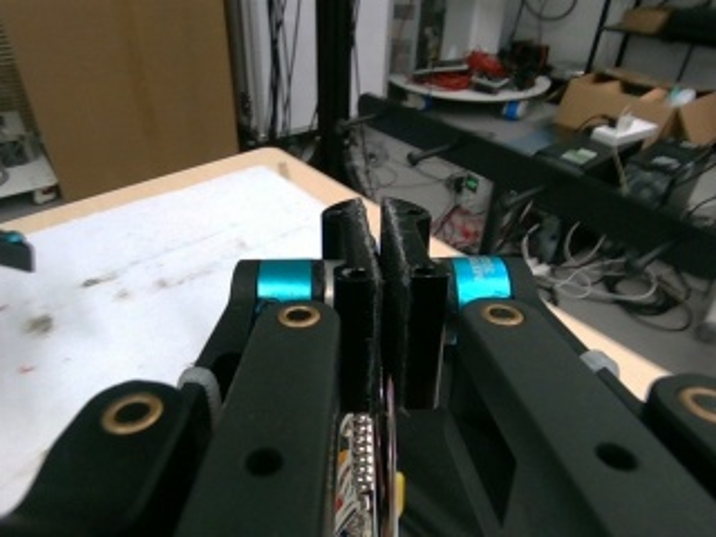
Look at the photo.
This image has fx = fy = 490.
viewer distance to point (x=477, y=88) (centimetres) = 275
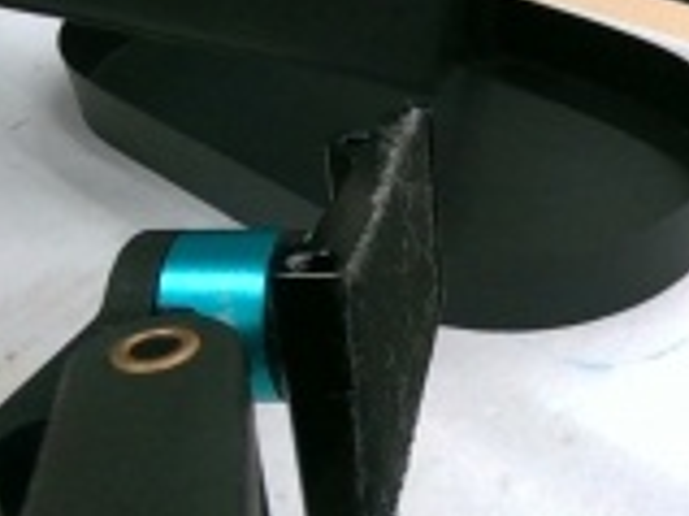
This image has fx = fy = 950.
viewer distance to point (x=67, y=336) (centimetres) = 31
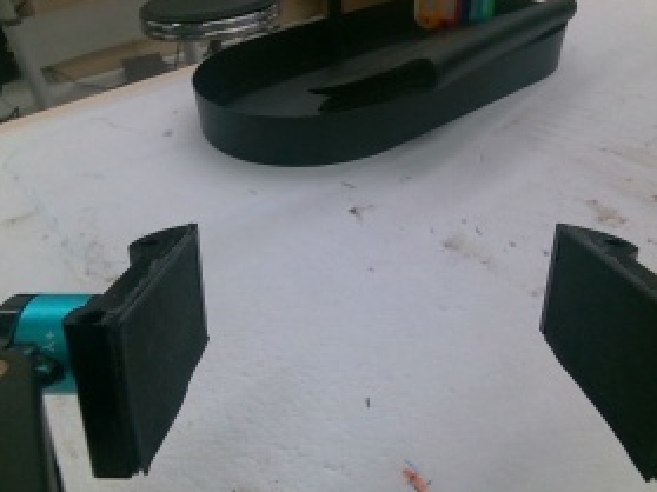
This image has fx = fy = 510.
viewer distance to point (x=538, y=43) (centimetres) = 34
